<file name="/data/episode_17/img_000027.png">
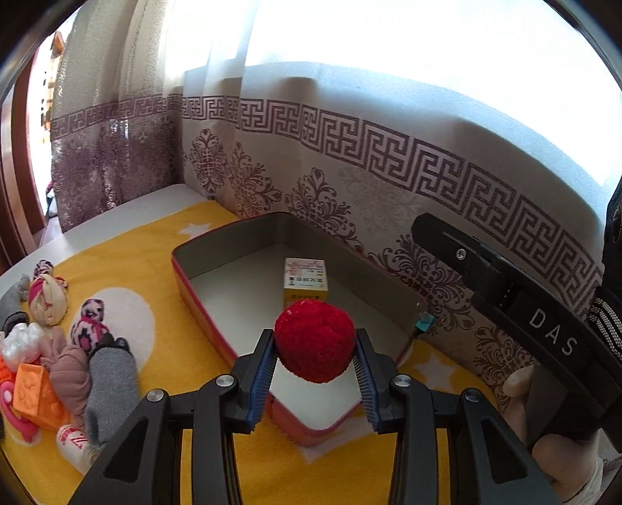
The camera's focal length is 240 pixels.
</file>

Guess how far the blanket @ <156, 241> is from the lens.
That's 330 millimetres.
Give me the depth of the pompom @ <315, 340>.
It's about 98 millimetres away.
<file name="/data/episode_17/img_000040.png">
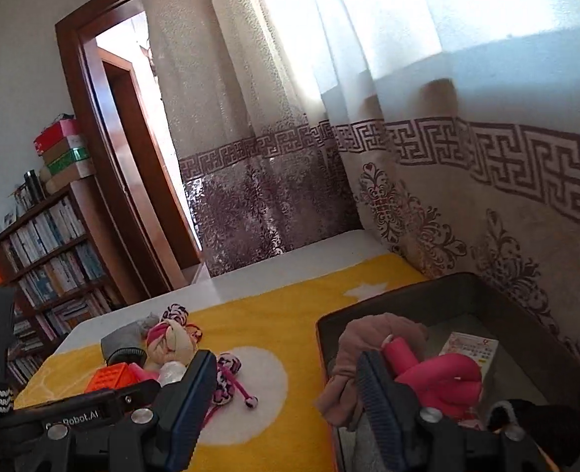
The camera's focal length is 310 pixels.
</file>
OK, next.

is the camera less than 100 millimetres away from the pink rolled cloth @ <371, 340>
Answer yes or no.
No.
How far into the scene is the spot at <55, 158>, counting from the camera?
I'd estimate 1154 millimetres.
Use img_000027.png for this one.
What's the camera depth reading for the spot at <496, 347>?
That's 205 millimetres.
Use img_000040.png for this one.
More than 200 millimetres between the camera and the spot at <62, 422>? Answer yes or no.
No.
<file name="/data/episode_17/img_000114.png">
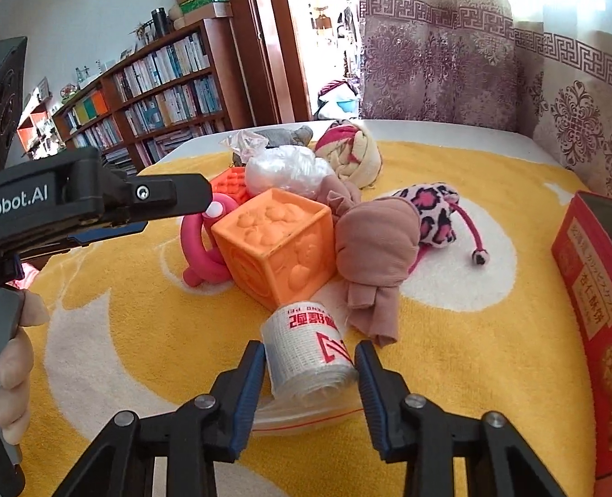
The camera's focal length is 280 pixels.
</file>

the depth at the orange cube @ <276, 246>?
Approximately 142 millimetres.
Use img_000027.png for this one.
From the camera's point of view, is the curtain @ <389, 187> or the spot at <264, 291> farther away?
The spot at <264, 291>, I'd say.
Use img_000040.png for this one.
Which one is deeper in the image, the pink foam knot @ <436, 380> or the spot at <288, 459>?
The more distant is the spot at <288, 459>.
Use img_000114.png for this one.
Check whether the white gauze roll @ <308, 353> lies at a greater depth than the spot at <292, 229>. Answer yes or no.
No.
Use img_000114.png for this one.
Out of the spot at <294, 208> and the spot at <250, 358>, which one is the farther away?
The spot at <294, 208>.
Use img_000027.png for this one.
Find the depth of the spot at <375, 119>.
The spot at <375, 119> sits about 176 millimetres away.
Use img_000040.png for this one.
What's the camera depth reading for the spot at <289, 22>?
That's 528 millimetres.
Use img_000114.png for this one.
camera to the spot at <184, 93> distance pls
1228 millimetres.
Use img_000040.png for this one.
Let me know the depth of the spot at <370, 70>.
The depth is 297 millimetres.
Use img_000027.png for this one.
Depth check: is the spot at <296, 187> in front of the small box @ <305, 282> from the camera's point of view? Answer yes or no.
No.
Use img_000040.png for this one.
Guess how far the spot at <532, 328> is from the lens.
The camera is 182 millimetres from the spot at <532, 328>.
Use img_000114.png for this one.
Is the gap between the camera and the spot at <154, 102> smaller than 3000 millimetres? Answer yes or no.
Yes.
